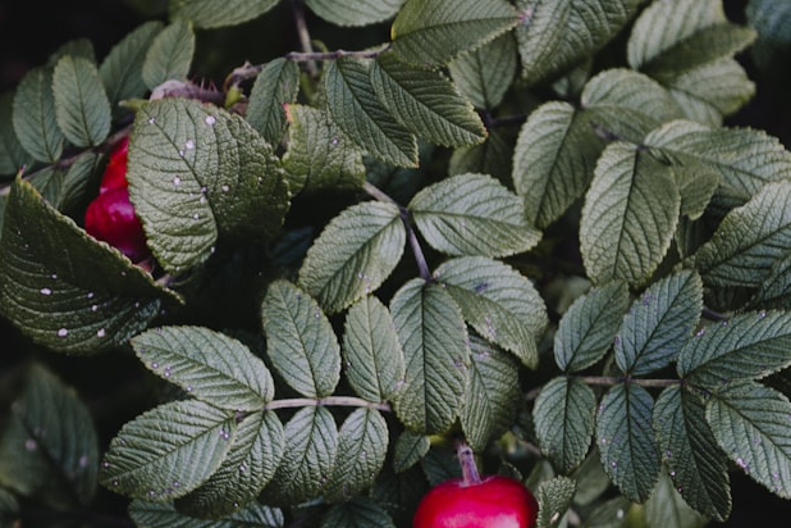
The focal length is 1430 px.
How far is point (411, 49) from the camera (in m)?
0.277
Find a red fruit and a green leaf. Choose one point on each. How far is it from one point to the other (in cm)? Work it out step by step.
Red fruit: pixel (475, 524), depth ≈ 27.2 cm
Green leaf: pixel (201, 181), depth ≈ 26.7 cm
Difference across the image ≈ 8.3 cm
Depth difference = 27.2 − 26.7 = 0.5 cm
Straight-line distance = √(difference across the image² + depth difference²) = √(8.3² + 0.5²) = 8.3 cm
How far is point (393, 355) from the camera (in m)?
0.269
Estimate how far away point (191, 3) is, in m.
0.295
